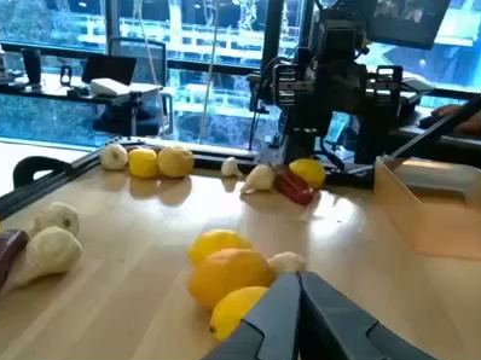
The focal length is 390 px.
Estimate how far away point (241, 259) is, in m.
0.352
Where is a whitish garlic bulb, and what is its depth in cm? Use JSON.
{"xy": [261, 176], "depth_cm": 65.9}
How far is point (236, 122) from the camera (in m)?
3.399
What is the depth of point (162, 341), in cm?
31.9
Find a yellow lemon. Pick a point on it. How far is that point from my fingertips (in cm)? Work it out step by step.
Where the fingertips would meet: pixel (299, 289), depth ≈ 11.0 cm
Yellow lemon: pixel (239, 301), depth ≈ 31.0 cm
Ahead = object depth - fingertip depth = 31.0 - 11.0 = 20.0 cm
Right of the fingertips ≈ -2.9 cm
Down from the fingertips ≈ 4.4 cm
Distance = sqrt(ahead^2 + right^2 + down^2) = sqrt(20.0^2 + (-2.9)^2 + 4.4^2) = 20.7 cm
